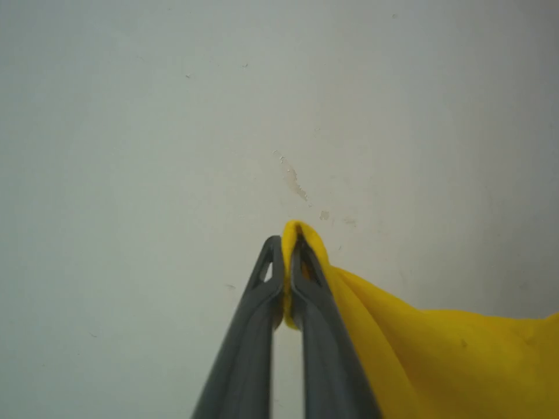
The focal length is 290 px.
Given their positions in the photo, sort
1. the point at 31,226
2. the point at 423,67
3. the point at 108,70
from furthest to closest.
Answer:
the point at 423,67, the point at 108,70, the point at 31,226

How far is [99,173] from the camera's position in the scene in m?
0.43

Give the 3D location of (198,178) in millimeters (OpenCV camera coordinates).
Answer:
(-129, -49, 468)

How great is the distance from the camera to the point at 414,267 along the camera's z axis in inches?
20.40

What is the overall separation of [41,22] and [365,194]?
0.57 m

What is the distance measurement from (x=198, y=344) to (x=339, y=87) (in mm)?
493

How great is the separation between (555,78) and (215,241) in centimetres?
77.8

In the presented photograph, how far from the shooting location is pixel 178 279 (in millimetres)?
451

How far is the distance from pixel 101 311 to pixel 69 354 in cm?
7.0

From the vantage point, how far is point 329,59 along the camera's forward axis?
504 millimetres

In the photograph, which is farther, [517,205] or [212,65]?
[517,205]

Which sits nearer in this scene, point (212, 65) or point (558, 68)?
point (212, 65)

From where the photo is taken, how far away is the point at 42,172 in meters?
0.41

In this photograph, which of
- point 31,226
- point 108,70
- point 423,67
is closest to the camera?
point 31,226

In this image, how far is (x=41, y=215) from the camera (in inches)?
15.94

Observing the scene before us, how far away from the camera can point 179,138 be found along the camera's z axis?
0.47m

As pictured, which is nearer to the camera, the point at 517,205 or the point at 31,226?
the point at 31,226

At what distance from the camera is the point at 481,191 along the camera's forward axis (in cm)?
53.5

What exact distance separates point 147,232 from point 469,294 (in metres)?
0.59

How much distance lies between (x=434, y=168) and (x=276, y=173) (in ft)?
0.98

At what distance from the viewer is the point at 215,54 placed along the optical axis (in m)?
0.48

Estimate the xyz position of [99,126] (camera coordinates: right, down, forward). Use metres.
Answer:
(-0.272, -0.126, 0.441)

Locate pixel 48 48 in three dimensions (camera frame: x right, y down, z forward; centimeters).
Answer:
(-33.3, -23.2, 40.7)
